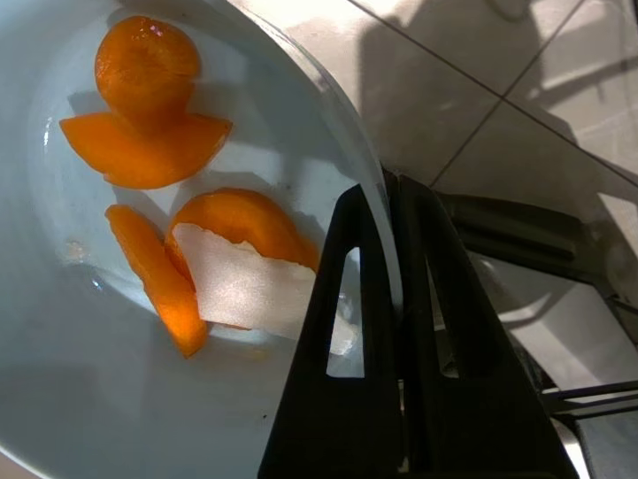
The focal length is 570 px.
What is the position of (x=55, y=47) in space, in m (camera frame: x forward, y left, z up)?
(0.118, 0.055, 0.040)

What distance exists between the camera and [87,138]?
0.12m

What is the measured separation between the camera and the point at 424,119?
677 mm

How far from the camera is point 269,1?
63.4 centimetres

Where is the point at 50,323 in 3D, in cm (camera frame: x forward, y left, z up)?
(14.2, 6.6, -2.0)

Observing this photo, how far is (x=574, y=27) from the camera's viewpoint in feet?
1.94

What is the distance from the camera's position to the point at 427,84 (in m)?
0.65

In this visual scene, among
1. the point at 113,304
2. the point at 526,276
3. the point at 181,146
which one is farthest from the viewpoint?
the point at 526,276

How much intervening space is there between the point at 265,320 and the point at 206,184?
3.4 centimetres

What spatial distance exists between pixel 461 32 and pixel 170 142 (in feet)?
1.85

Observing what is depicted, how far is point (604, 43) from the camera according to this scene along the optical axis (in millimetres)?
604

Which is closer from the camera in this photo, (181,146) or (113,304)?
(181,146)

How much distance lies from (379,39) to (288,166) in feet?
1.83

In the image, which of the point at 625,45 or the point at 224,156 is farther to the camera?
the point at 625,45

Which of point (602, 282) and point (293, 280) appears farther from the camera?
point (602, 282)

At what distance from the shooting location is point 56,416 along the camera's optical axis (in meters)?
0.13

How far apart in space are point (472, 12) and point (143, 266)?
56.6cm

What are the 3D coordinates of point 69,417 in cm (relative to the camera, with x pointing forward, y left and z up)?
(13.4, 5.7, -4.1)

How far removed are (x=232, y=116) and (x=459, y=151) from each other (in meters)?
0.61

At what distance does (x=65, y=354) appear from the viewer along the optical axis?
0.463ft

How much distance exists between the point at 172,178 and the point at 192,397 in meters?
0.06

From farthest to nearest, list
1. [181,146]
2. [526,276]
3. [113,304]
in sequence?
[526,276], [113,304], [181,146]

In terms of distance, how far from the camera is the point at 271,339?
0.15m
